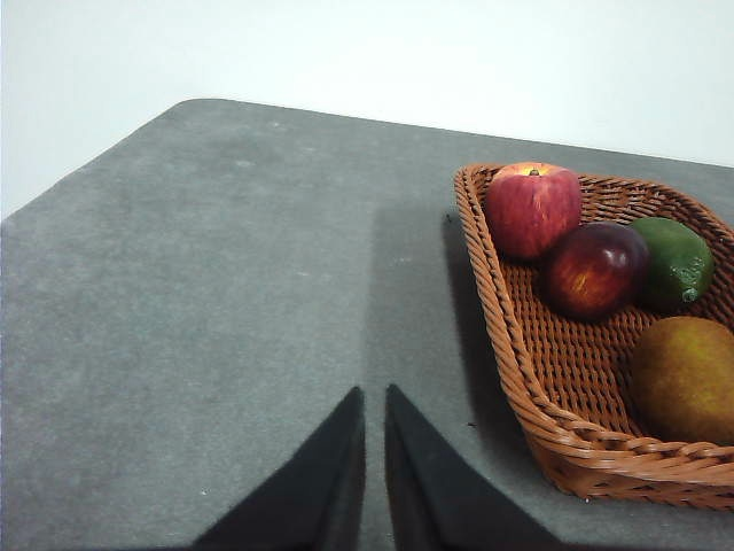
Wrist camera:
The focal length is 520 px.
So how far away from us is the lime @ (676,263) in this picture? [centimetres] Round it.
Roughly 34 centimetres.
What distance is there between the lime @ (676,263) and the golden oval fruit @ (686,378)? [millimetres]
That's roughly 116 millimetres.
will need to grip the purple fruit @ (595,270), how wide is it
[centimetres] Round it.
7 centimetres or so.
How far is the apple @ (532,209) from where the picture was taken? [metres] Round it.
Roughly 0.36 metres from the viewpoint.
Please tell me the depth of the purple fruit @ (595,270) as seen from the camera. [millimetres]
317 millimetres, roughly.
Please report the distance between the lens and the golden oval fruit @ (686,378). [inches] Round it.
Looks like 10 inches.
